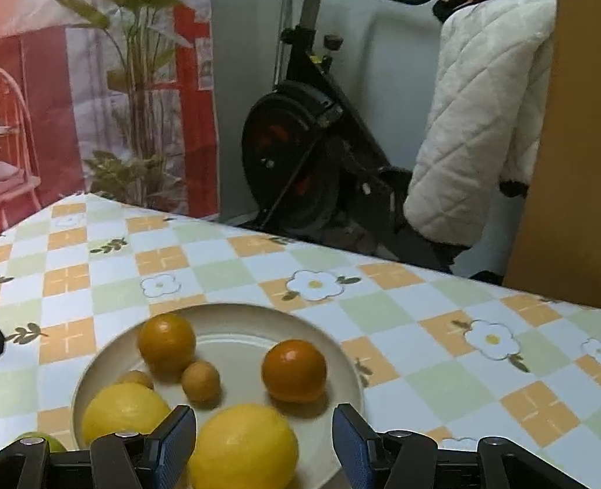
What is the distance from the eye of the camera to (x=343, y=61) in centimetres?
143.9

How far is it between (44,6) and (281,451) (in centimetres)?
101.4

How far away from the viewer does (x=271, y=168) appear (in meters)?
1.43

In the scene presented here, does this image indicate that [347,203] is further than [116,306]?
Yes

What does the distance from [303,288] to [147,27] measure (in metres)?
0.87

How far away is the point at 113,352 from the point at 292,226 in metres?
1.18

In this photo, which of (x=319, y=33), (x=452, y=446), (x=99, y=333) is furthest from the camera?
(x=319, y=33)

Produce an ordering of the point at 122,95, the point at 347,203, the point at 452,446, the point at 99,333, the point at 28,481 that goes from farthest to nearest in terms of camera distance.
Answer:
the point at 347,203 → the point at 122,95 → the point at 99,333 → the point at 452,446 → the point at 28,481

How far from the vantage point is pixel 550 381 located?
0.32 m

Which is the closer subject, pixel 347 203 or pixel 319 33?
pixel 347 203

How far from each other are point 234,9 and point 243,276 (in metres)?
1.34

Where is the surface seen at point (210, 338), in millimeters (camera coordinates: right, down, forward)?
(-73, 75, 341)

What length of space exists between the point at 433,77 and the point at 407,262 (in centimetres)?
58.2

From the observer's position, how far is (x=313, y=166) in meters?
1.29

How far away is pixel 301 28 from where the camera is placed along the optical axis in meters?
1.17

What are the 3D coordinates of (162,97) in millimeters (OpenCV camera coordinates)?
(-345, -390, 1048)

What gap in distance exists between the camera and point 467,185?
0.73 metres

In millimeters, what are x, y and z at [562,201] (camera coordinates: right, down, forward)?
(350, -70, 506)

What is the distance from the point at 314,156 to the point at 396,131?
0.32 meters

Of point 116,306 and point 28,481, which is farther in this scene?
point 116,306

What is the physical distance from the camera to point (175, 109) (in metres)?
1.08

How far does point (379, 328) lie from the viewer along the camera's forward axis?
0.38 meters

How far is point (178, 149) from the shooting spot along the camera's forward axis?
1.14 metres
